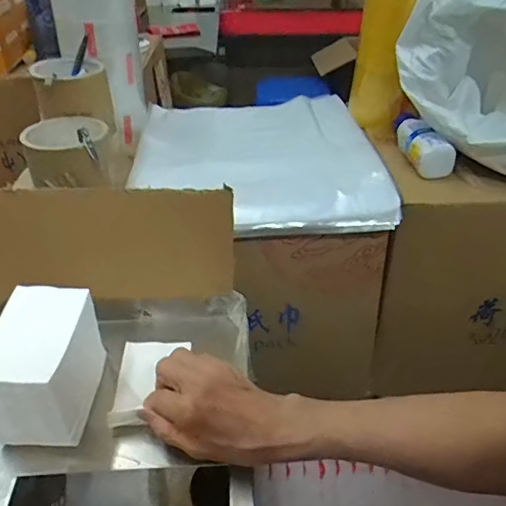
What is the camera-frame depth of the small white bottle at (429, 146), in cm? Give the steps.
Edge pixels: (394, 124), (451, 173)
Physical size across the line of sight ~ 10.4 cm
Apparent size = sqrt((451 - 394)**2 + (173 - 124)**2) = 75 px
Focal length ~ 490 px
Depth = focal length * physical size / apparent size = 490 * 10.4 / 75 = 67.9 cm
